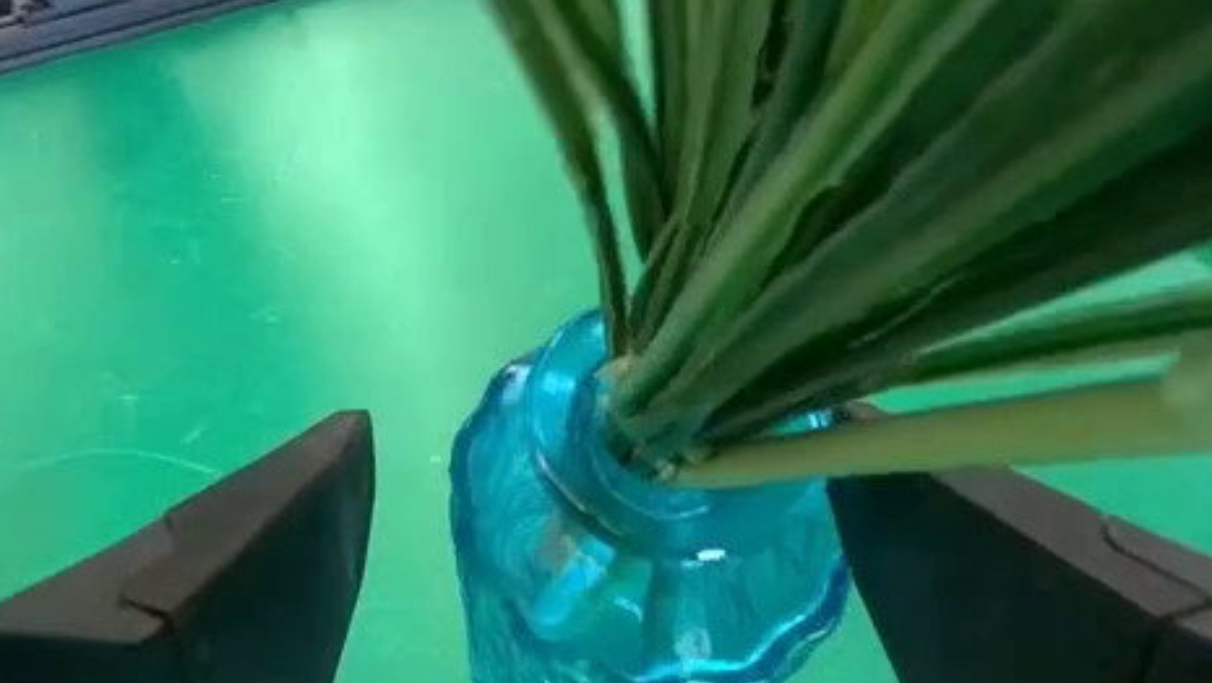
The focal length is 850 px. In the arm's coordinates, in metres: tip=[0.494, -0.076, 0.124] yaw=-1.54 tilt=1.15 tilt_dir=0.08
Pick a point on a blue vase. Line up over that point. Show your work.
Blue vase: at (655, 593)
Where the gripper would land: (588, 455)
Gap right in the image ≈ 0.008 m
Gap up in the image ≈ -0.012 m
Image right, in the arm's axes = (cos(yaw), sin(yaw)) = (cos(-1.54), sin(-1.54)) = (0.031, -1.000)
Image up, in the arm's axes = (-sin(yaw), cos(yaw)) = (1.000, 0.031)
Move = gap right · image right + gap up · image up = 0.008 · (0.031, -1.000) + (-0.012) · (1.000, 0.031) = (-0.012, -0.008) m
Target = tip + move = (0.494, -0.076) + (-0.012, -0.008) = (0.482, -0.084) m
Length of the move = √((-0.012)² + (-0.008)²) = 0.014 m
Lined up to begin with (within 0.02 m)? 0.014 < 0.02, so yes
